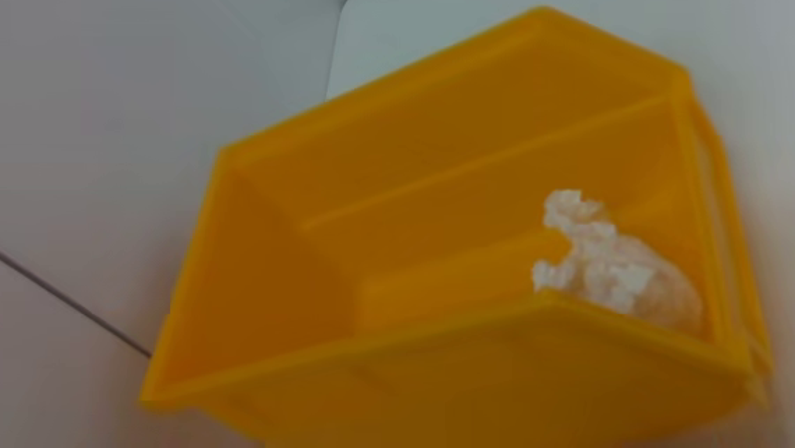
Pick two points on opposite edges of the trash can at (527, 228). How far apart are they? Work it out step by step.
True size ≈ 22.6 cm
Endpoints: (195, 228), (742, 228)
Apparent size = 742 − 195 = 547 px
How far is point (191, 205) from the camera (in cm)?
47.4
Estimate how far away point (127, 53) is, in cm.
47.8
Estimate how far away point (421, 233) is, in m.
0.42
